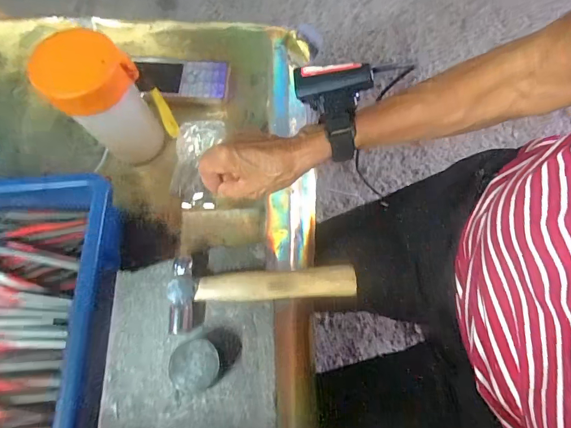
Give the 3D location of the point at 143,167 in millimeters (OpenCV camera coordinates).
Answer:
(-155, -52, 444)

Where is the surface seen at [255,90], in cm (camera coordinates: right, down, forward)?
(-3.6, -15.2, 48.1)

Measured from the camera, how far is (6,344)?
33.3 centimetres

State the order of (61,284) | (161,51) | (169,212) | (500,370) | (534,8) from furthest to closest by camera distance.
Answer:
(534,8)
(161,51)
(169,212)
(61,284)
(500,370)

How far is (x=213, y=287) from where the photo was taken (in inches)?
12.71

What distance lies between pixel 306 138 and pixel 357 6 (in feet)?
3.497

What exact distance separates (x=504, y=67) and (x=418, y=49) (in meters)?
0.970

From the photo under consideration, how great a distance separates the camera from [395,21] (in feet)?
3.929

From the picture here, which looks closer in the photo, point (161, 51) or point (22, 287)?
point (22, 287)

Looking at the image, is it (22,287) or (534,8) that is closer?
(22,287)

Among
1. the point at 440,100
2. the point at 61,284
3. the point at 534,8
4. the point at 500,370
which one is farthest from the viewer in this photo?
the point at 534,8

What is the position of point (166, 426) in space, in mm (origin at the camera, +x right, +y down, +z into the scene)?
(-88, 159, 300)

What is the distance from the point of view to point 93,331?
34.2 centimetres

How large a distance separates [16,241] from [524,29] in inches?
55.91

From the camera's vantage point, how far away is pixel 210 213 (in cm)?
42.0

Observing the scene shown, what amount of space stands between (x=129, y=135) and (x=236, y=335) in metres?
0.233

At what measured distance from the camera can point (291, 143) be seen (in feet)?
1.188

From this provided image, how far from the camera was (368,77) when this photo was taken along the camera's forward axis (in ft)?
1.078

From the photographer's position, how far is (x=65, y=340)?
0.339 meters

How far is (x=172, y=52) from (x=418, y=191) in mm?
353

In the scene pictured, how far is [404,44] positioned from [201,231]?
3.382 ft

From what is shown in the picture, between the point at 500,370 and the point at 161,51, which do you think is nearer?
the point at 500,370

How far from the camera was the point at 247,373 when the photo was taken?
1.020 ft
